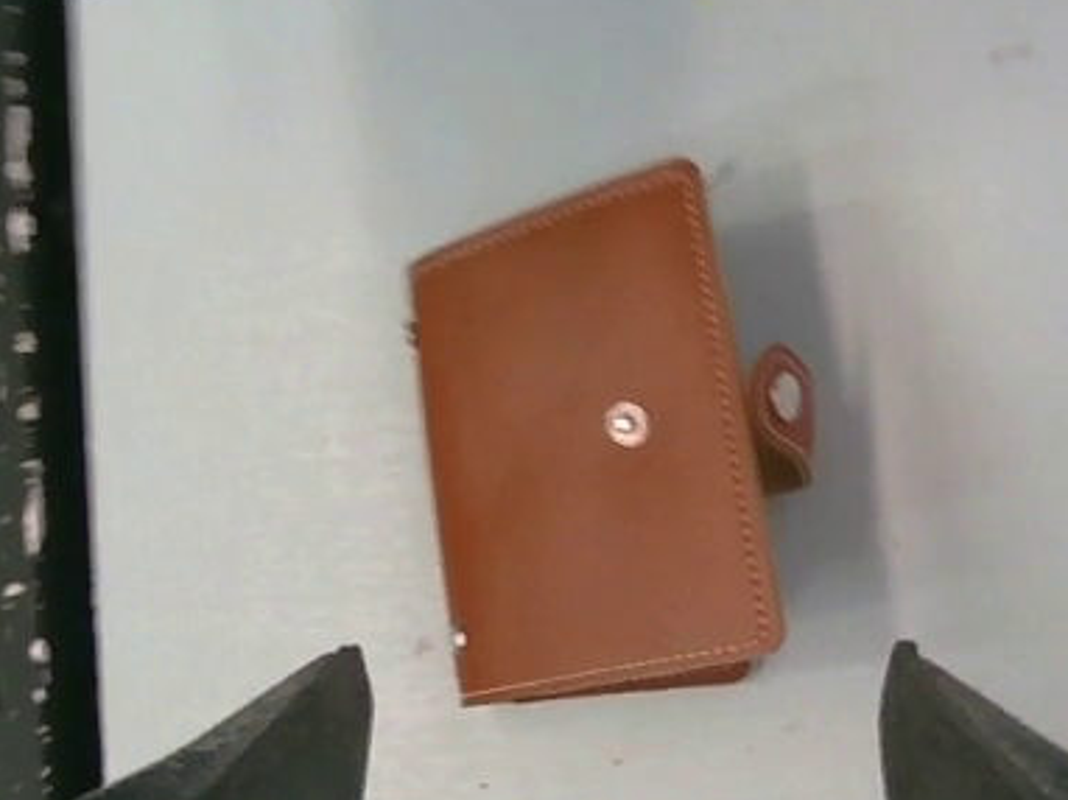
[INFO] the wallet breadth: 0.086 metres
